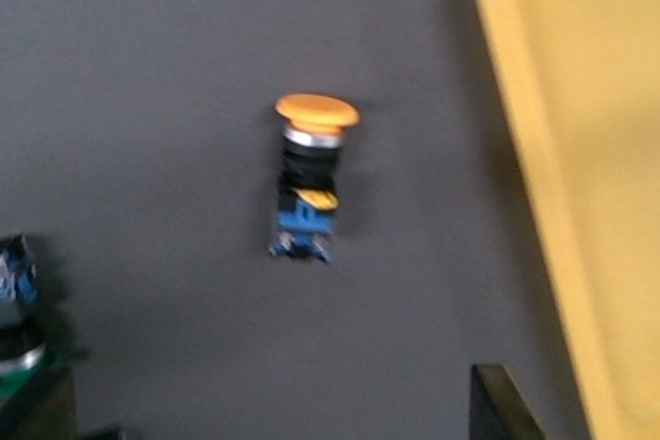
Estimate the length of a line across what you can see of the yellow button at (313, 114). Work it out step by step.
Physical size ≈ 3.8 cm
Opposite edges: (280, 114), (358, 114)
Size in pixels = 358 - 280 = 78 px
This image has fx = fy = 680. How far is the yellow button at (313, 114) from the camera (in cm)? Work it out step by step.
Depth = focal length * physical size / size in pixels = 680 * 3.8 / 78 = 33.1 cm
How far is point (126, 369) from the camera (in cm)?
39.7
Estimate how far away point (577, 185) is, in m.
0.361
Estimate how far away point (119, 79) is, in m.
0.345
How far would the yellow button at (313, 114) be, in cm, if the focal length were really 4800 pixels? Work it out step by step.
Depth = focal length * physical size / size in pixels = 4800 * 3.8 / 78 = 233.8 cm
